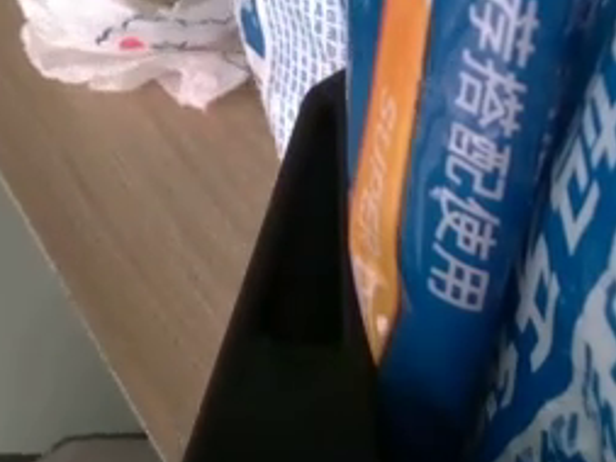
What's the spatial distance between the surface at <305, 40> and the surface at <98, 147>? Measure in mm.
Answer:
approx. 329 millimetres
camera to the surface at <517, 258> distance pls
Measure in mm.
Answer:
approx. 72 millimetres
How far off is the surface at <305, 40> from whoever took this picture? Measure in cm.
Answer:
approx. 12.9 centimetres
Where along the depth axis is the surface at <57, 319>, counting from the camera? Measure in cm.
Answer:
approx. 121.4 centimetres
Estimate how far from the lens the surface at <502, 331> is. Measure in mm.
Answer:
approx. 76 millimetres
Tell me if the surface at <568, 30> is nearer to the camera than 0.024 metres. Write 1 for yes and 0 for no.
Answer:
0
